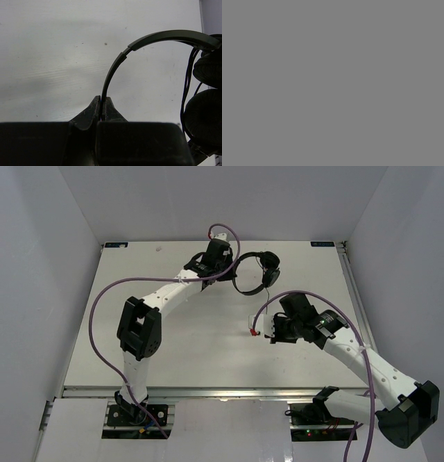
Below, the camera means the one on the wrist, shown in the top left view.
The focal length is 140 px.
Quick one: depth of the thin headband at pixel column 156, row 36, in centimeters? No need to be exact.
11
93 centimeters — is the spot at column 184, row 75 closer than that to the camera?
yes
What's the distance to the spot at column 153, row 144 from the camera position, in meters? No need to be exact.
0.03
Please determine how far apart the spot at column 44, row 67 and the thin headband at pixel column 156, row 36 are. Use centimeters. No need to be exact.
23
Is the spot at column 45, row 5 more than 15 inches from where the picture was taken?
no
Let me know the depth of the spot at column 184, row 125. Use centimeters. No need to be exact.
18
